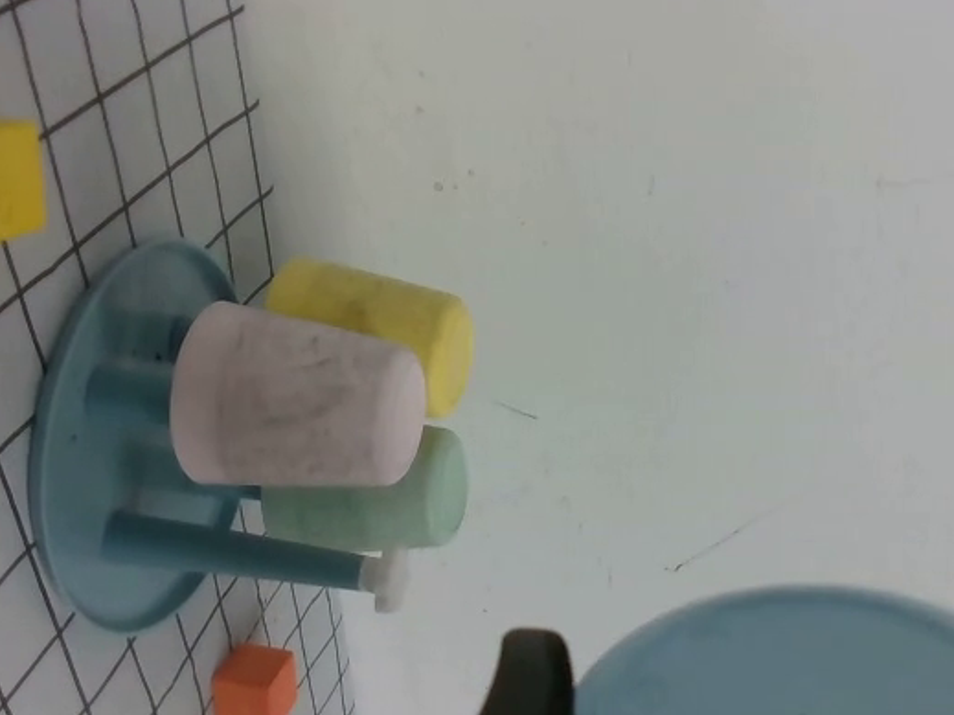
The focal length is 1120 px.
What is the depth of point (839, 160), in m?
0.577
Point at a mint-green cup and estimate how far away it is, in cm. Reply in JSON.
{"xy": [392, 499], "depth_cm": 53.1}
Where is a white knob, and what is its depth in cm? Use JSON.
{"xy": [392, 581], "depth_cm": 50.6}
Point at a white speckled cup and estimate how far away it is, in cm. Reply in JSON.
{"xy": [298, 397], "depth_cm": 45.2}
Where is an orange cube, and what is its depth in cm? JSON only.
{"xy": [254, 688], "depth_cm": 66.8}
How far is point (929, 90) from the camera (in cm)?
54.7
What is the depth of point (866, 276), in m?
0.608
